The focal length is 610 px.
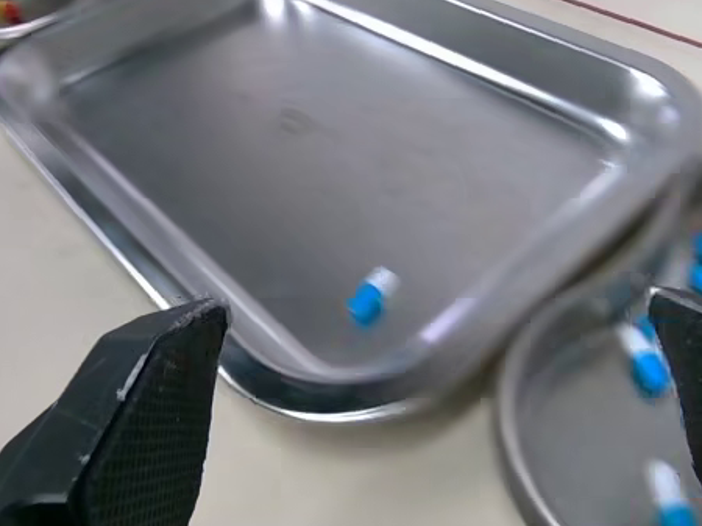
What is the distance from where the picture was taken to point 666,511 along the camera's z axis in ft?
0.467

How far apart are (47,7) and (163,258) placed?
1.006 ft

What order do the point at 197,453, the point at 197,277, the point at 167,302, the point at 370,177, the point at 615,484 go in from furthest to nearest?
the point at 370,177, the point at 197,277, the point at 167,302, the point at 615,484, the point at 197,453

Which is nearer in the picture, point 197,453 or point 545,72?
point 197,453

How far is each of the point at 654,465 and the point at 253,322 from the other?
4.85 inches

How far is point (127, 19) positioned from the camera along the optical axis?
1.176 feet

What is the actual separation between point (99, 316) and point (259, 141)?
0.354 ft

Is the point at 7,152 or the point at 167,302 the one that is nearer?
the point at 167,302

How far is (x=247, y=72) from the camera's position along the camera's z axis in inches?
12.76

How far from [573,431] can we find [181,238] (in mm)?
157

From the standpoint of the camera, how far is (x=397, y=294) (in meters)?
0.208

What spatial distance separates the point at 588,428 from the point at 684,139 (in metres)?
0.113

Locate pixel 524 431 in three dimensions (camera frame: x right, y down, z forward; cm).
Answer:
(4.5, 4.4, 15.5)

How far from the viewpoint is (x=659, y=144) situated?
216 millimetres

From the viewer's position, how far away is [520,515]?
149mm

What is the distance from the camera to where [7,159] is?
11.40 inches

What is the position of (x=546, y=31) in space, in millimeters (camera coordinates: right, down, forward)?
(87, -103, 269)

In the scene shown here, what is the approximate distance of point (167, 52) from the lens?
13.85 inches

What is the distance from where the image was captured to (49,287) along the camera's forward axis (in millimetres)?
229

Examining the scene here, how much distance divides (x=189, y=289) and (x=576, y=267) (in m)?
0.118

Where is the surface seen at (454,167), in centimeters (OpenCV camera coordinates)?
(4.3, -3.9, 25.0)

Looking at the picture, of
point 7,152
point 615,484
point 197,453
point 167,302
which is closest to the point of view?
point 197,453
